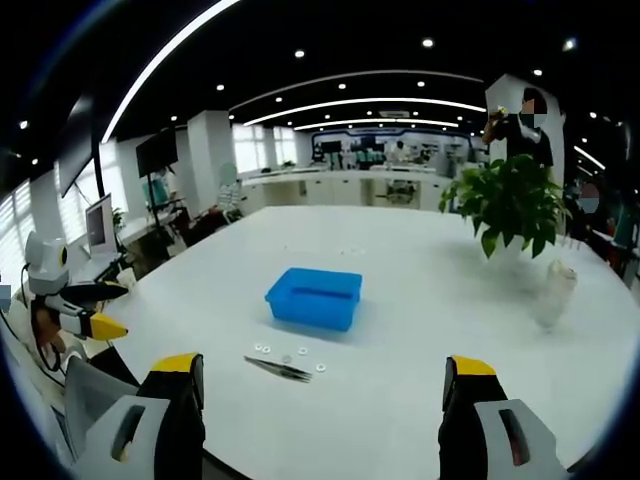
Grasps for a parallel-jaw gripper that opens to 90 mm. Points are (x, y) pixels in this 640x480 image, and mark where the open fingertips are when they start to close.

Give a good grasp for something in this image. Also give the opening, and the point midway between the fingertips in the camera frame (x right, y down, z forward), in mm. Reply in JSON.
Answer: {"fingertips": [[346, 299], [369, 301]], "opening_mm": 44, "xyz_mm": [67, 83, 397]}

